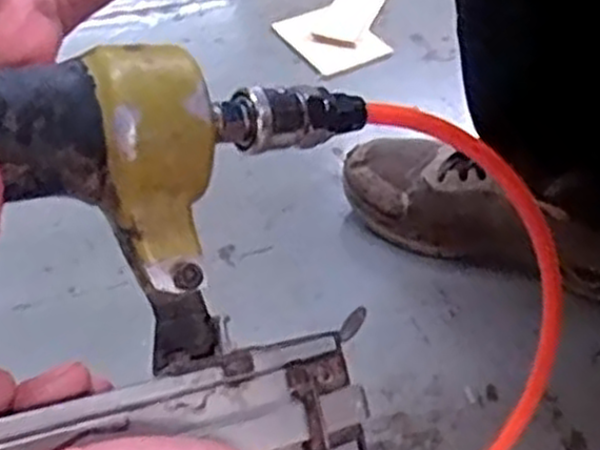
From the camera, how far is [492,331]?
2.081 ft

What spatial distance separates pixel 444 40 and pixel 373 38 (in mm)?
85

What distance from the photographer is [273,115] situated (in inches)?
10.77

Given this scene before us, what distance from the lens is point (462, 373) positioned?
60.5 centimetres

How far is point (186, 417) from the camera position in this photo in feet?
0.796

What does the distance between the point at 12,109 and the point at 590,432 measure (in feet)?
1.577

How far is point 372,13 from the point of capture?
38.11 inches

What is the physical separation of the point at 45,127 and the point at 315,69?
688 millimetres

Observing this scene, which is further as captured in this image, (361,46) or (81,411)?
(361,46)

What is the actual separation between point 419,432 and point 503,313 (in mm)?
135

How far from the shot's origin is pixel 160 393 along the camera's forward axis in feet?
0.794

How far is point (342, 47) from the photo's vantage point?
3.020ft

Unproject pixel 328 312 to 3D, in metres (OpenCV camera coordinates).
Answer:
(0.024, 0.072, 0.657)

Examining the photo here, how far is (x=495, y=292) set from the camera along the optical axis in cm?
66.2

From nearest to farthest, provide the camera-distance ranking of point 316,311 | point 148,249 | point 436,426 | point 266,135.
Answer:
point 148,249 < point 266,135 < point 436,426 < point 316,311

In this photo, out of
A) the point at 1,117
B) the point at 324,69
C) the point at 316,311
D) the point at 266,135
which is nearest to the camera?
the point at 1,117

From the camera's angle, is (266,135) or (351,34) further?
(351,34)

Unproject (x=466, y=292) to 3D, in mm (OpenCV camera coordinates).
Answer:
(138, 56, 661)

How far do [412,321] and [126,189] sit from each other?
1.426 feet

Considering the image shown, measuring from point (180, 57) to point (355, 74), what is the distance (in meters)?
0.657

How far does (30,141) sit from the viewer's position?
0.741 ft

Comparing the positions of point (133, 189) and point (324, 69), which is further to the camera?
point (324, 69)

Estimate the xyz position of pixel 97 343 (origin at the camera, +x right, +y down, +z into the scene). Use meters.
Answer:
(-0.156, 0.092, 0.624)
